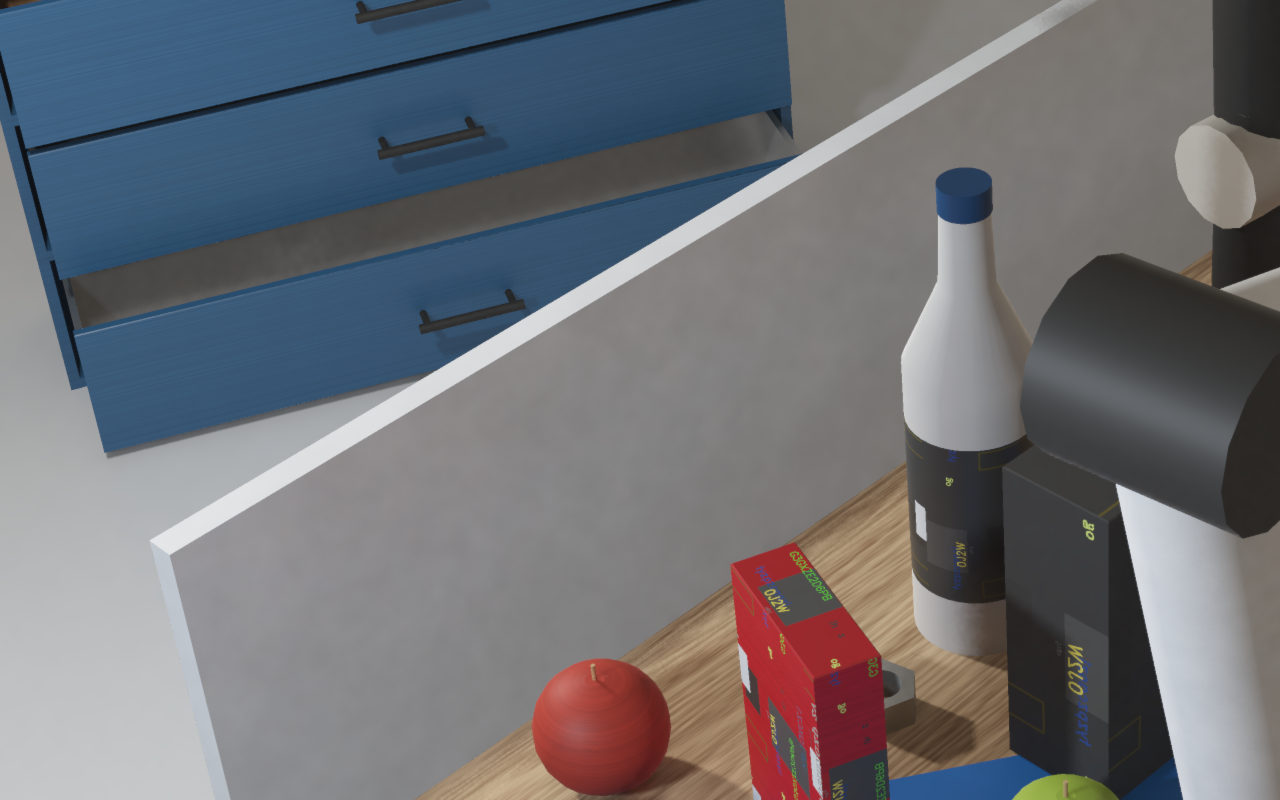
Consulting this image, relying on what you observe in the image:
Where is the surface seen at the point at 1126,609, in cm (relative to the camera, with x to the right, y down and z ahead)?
(25.2, 10.9, 147.2)

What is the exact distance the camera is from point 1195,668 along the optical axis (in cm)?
107.0

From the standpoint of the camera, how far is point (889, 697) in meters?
1.603

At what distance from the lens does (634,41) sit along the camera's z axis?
10.052 feet

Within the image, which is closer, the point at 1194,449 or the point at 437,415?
the point at 1194,449

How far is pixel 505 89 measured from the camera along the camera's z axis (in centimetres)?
305.0

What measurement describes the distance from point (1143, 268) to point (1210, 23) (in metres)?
1.202

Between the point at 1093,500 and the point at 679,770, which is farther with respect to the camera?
the point at 679,770

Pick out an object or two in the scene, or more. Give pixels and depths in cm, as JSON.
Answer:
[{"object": "bottle", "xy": [962, 426], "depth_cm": 155.8}]

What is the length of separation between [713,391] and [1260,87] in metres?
0.435

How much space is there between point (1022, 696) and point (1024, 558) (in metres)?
0.100

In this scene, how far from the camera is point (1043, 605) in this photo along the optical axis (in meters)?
1.500

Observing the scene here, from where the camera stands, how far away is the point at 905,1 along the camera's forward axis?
3.717m

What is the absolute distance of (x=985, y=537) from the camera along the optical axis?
5.258 ft

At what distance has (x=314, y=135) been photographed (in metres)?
3.013

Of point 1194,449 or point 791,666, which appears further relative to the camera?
point 791,666

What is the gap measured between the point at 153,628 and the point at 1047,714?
57.52 inches

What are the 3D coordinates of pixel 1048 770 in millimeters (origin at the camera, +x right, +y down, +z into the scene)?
(226, 205, 1568)
